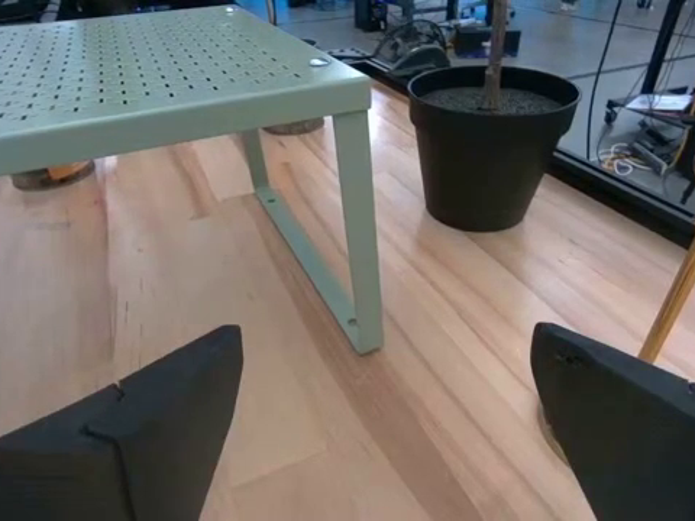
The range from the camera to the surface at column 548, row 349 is 10 cm.
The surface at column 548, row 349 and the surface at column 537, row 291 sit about 22 cm from each other.
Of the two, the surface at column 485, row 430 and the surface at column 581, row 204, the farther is the surface at column 581, row 204.
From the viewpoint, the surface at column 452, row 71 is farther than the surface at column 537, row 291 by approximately 8 cm.
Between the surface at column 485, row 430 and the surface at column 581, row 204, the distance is 25 cm.
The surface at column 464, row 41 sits 394 cm from the camera.
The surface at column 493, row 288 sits 31 cm from the camera.
